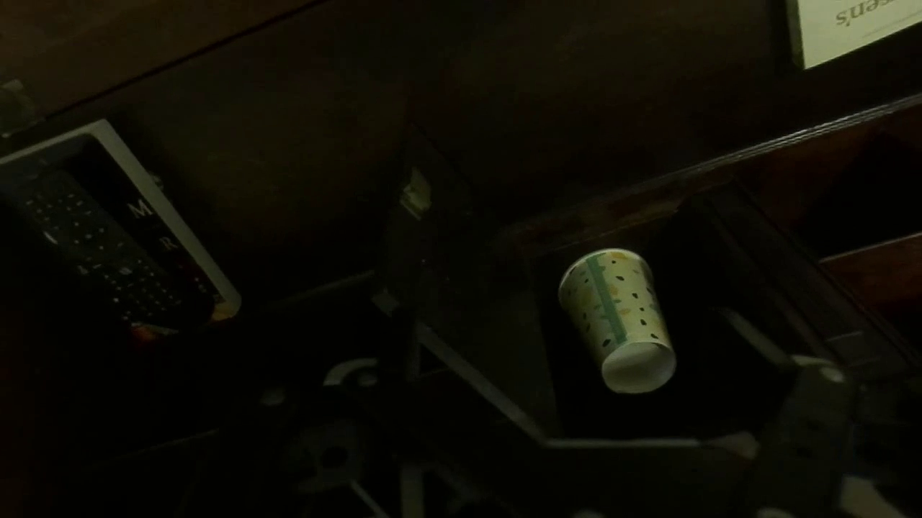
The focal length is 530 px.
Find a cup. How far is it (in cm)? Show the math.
Location: (606, 296)
Edge pixels: (587, 255), (661, 385)
Apparent span = √((661 − 587)² + (385 − 255)²) = 150 px
Actual span ≈ 12.7 cm
Distance from the camera = focal length × actual span ÷ apparent span = 530 × 12.7 ÷ 150 = 44.9 cm
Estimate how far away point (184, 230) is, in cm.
45.4
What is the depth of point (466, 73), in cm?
39.9
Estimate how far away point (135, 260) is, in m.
0.43
